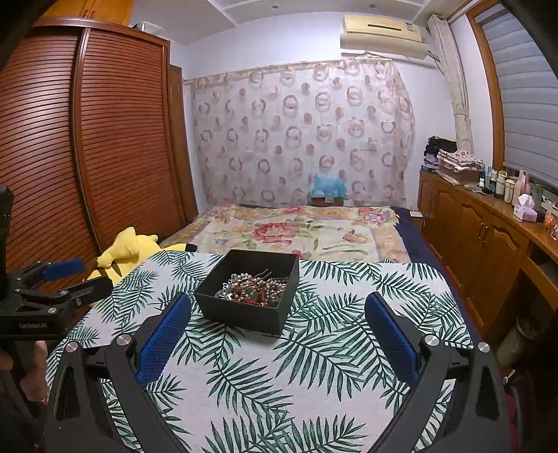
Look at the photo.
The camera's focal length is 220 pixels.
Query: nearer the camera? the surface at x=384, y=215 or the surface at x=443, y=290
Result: the surface at x=443, y=290
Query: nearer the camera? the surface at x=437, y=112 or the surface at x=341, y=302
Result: the surface at x=341, y=302
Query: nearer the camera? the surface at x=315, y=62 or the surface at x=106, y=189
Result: the surface at x=106, y=189
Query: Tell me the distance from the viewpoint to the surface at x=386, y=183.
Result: 189 cm
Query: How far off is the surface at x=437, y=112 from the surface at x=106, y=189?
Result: 271 cm
